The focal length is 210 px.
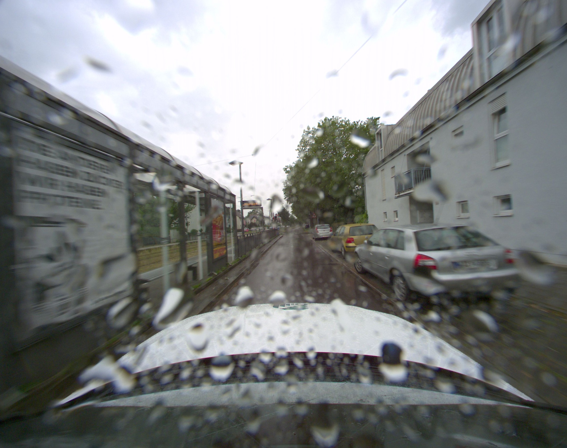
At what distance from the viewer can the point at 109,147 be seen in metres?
2.64

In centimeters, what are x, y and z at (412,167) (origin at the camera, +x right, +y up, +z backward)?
(733, 323, -1244)

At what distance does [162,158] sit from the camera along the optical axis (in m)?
3.71

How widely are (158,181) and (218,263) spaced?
3.33m

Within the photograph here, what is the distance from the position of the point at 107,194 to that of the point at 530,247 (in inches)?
1485

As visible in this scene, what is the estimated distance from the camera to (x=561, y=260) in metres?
5.47

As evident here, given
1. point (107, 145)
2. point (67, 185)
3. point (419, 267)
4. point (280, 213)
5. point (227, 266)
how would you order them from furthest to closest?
point (280, 213)
point (67, 185)
point (227, 266)
point (419, 267)
point (107, 145)

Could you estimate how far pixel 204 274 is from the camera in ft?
17.7

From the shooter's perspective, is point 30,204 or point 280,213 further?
point 280,213

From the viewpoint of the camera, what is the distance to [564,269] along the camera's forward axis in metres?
5.01

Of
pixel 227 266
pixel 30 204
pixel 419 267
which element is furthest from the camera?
pixel 30 204

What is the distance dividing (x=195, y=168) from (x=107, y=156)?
3290mm

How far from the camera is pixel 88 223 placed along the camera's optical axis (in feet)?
86.0

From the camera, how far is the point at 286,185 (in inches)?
2277

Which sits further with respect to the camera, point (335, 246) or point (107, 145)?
point (335, 246)

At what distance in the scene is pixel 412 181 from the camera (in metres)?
10.6

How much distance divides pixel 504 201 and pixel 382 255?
19.7 feet

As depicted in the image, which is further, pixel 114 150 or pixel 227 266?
pixel 227 266

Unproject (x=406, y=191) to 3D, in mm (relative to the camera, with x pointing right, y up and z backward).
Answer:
(6245, 1600, -11150)

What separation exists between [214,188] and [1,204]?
110 ft

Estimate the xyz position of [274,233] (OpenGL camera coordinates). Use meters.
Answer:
(-1.52, -1.27, -24.54)

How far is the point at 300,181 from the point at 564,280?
24624mm

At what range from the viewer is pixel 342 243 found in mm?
9100
